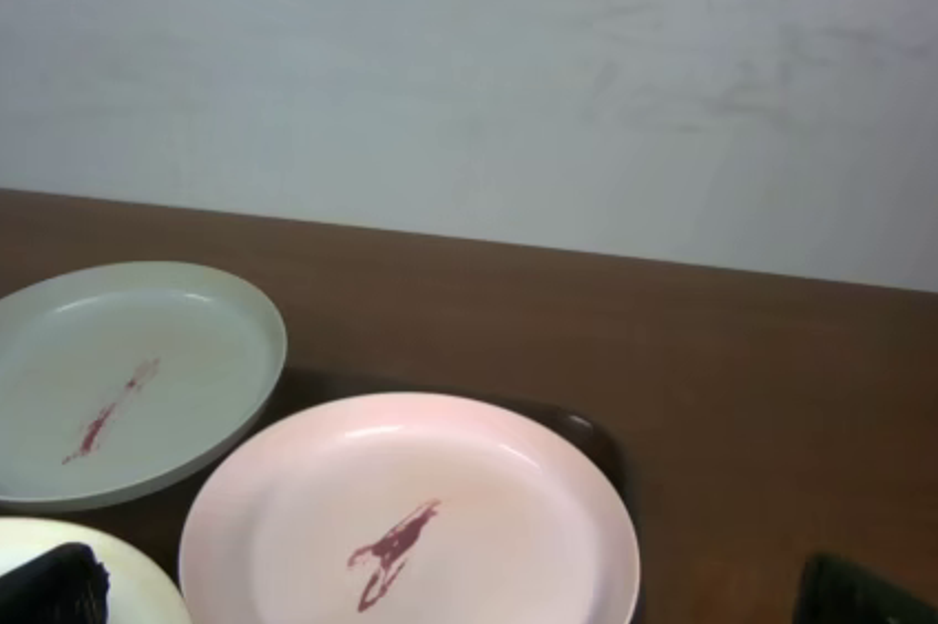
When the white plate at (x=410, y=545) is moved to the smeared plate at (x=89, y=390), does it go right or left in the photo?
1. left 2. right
1

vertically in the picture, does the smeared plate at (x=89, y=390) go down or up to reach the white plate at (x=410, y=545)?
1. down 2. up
1

